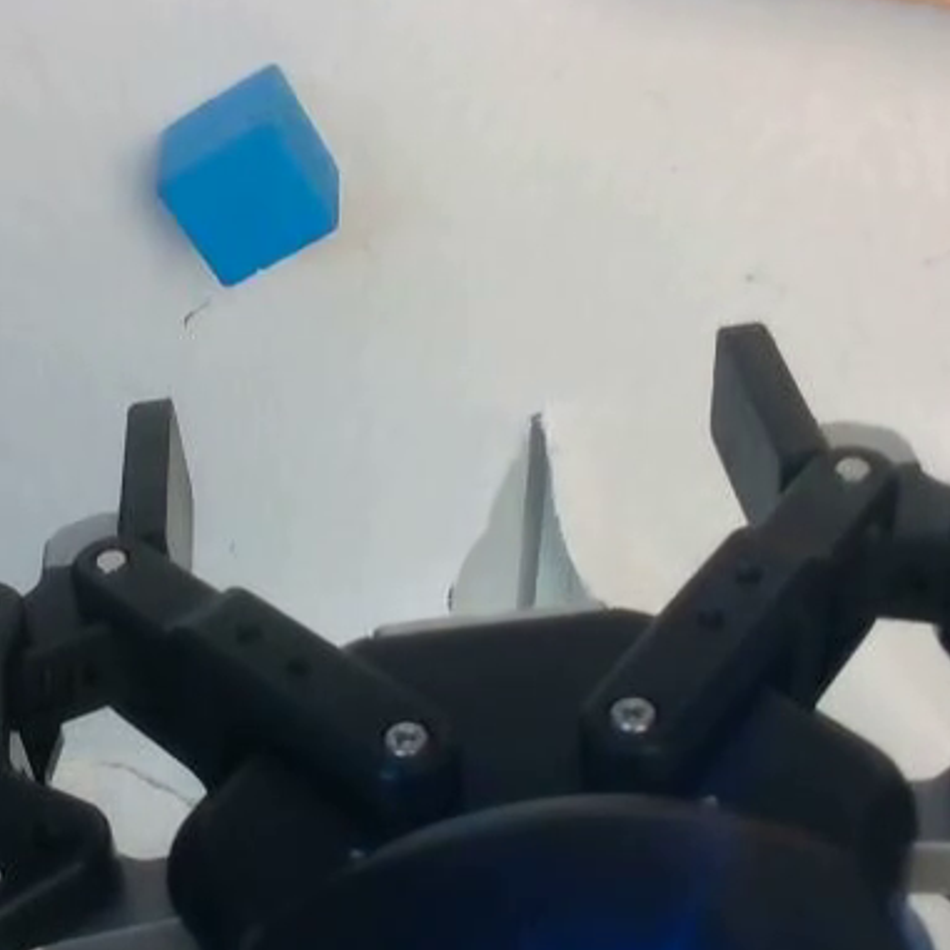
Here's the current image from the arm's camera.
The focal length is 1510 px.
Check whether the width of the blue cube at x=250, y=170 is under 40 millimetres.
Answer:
No.
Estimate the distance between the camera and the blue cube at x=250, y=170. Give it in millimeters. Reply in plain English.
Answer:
Relative to the camera, the blue cube at x=250, y=170 sits at a depth of 539 millimetres.
